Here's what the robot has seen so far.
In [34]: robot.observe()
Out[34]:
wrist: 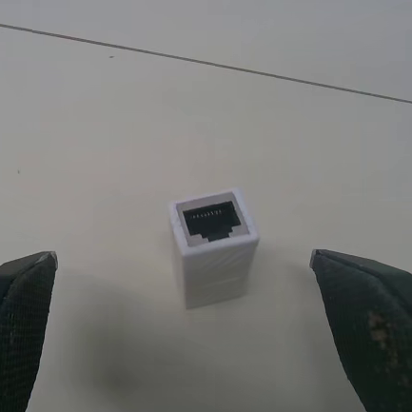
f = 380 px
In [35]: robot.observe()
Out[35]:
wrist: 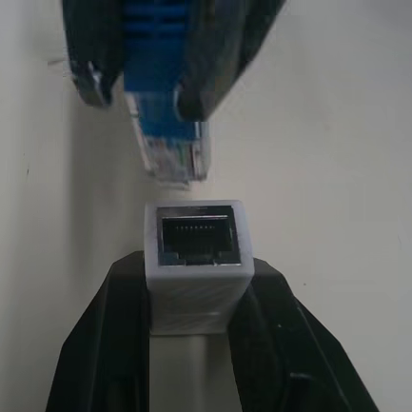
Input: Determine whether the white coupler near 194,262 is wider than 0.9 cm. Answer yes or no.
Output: Yes
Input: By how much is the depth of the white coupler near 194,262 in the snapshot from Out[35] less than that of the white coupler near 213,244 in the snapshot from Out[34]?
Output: 2.6 cm
